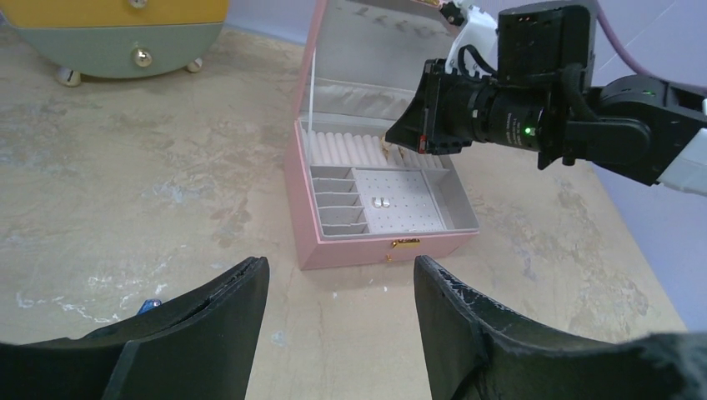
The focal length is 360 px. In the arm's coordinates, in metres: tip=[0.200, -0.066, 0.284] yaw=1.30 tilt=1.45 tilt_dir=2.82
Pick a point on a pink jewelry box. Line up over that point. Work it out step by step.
Pink jewelry box: pixel (381, 210)
Where the gripper would land: (250, 374)
Error right in the picture ≈ 0.116 m
Error up in the picture ≈ 0.179 m
Picture right, in the arm's axes = (cos(yaw), sin(yaw)) = (cos(1.30), sin(1.30)) = (0.267, 0.964)
Picture up, in the arm's axes = (-sin(yaw), cos(yaw)) = (-0.964, 0.267)
Move = error right × picture right + error up × picture up = 0.116 × (0.267, 0.964) + 0.179 × (-0.964, 0.267) = (-0.142, 0.160) m
Target = tip + move = (0.200, -0.066) + (-0.142, 0.160) = (0.058, 0.094) m
Length of the move = √((-0.142)² + 0.160²) = 0.214 m
Lined up already (within 0.02 m)? 0.214 ≥ 0.02, so no
